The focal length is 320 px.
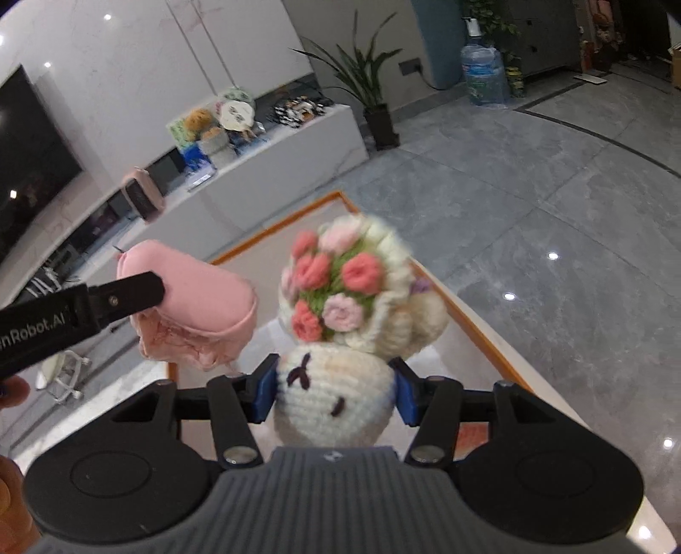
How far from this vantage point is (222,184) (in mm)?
1248

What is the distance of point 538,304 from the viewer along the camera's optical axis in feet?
2.252

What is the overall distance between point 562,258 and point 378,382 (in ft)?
2.940

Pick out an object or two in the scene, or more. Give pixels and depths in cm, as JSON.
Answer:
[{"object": "box", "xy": [460, 315], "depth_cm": 17.9}, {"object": "cream crochet doll", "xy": [336, 396], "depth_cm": 10.0}]

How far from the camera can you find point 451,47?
1.532 meters

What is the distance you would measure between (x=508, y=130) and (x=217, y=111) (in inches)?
55.25

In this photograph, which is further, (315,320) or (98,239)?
(98,239)

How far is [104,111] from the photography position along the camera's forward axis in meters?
1.001

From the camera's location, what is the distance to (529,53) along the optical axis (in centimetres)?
139.9

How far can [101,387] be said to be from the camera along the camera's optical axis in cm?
108.6

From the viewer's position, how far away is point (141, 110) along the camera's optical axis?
1099mm

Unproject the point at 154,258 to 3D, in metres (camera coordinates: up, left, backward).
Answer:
(0.016, 0.100, -0.156)

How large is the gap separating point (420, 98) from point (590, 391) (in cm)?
185.2

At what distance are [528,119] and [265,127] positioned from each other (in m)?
1.390

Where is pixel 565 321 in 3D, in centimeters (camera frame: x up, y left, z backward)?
(-8.1, -55.6, -62.6)

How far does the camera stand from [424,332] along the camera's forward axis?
0.395 ft

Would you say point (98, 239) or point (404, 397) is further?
point (98, 239)

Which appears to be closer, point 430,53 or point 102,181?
point 102,181
